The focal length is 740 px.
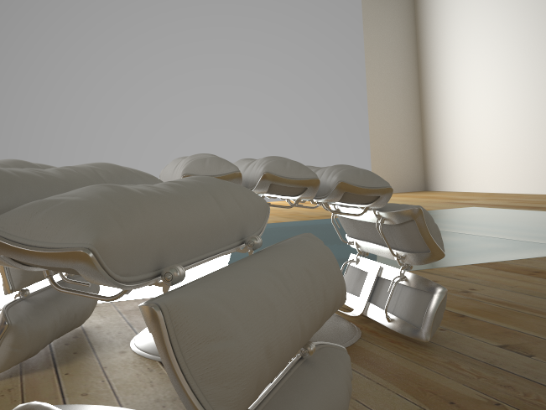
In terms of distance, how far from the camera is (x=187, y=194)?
90 centimetres

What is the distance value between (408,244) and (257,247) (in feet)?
2.36

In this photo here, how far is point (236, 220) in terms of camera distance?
1.01 metres

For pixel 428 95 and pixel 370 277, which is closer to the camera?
pixel 370 277

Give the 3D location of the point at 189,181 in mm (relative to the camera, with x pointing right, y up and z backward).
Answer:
(-110, 31, -972)

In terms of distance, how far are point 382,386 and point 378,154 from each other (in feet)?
23.0

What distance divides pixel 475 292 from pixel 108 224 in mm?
1742

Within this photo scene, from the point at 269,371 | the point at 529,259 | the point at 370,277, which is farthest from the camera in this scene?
the point at 529,259

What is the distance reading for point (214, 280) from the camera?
72 centimetres

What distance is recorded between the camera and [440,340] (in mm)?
1679

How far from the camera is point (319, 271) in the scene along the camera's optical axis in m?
0.96

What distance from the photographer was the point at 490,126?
7.29m

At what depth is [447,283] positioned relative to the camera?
2.40 m

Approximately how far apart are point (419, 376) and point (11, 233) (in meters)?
0.96

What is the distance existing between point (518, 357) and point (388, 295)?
0.34 metres

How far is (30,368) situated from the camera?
62.3 inches

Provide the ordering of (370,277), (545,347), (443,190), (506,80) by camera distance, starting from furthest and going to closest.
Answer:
1. (443,190)
2. (506,80)
3. (370,277)
4. (545,347)

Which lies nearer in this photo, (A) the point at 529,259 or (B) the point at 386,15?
(A) the point at 529,259

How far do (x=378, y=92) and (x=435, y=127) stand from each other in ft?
2.37

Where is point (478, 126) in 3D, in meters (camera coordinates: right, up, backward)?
(2.02, 0.78, -7.46)

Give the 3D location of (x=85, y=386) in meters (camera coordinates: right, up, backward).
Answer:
(-0.36, -0.35, -1.44)

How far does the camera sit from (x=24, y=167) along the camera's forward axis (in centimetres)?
111

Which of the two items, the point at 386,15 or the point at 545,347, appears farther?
the point at 386,15
